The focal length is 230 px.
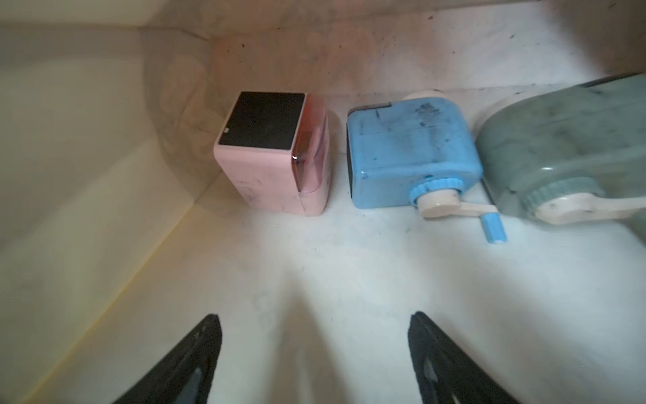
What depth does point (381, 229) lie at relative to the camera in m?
0.17

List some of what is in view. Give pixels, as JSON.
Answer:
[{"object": "pink sharpener", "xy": [269, 174]}]

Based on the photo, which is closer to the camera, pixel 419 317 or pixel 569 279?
pixel 419 317

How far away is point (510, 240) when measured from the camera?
151 millimetres

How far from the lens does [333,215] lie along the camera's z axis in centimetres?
18.5

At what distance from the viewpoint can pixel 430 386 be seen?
8.3cm

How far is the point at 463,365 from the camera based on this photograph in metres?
0.07

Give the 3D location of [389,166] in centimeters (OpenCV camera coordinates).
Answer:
(4.5, -1.8, 14.0)

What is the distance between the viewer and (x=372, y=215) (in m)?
0.18

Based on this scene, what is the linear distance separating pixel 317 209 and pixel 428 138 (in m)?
0.09

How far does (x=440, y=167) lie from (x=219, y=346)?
0.464ft

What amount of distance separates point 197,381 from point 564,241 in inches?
8.49

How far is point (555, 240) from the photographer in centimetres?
14.7

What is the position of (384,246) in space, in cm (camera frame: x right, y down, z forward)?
(5.0, 3.3, 16.6)

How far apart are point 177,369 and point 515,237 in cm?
19.5

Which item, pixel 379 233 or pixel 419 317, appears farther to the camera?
pixel 379 233

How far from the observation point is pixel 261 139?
143mm
